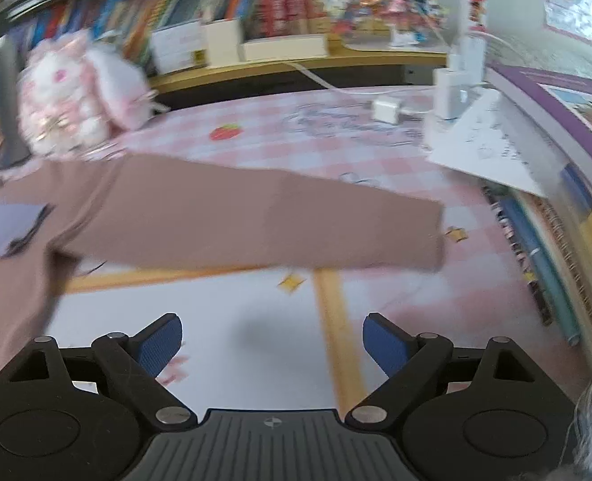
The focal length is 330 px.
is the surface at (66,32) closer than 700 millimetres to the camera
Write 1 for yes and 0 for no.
1

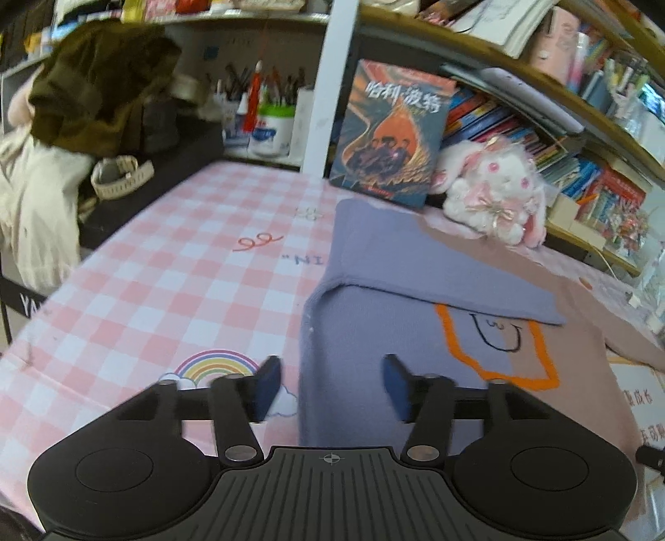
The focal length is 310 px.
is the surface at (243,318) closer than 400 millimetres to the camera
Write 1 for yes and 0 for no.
1

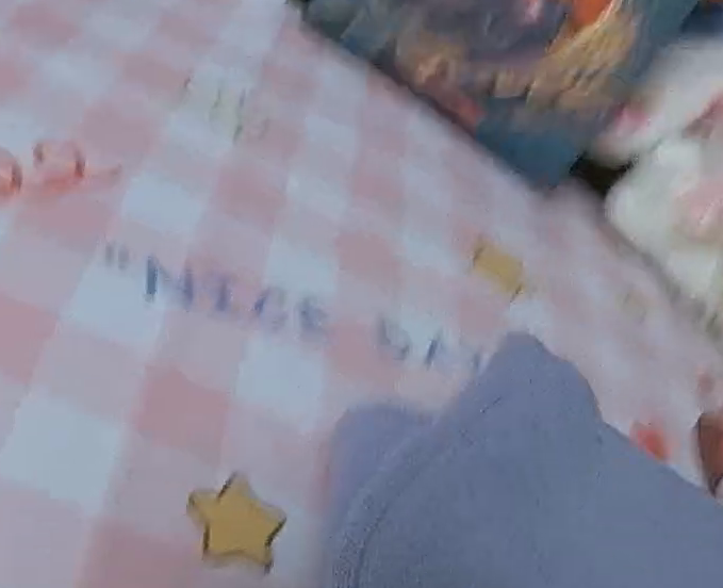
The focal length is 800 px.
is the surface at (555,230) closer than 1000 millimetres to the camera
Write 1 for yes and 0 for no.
1

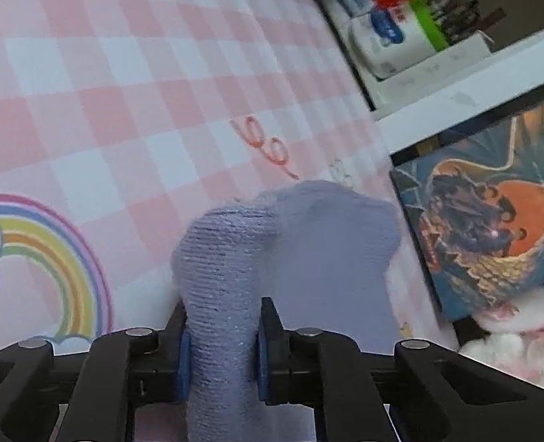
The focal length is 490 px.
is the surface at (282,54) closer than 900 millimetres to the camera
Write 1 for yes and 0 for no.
1

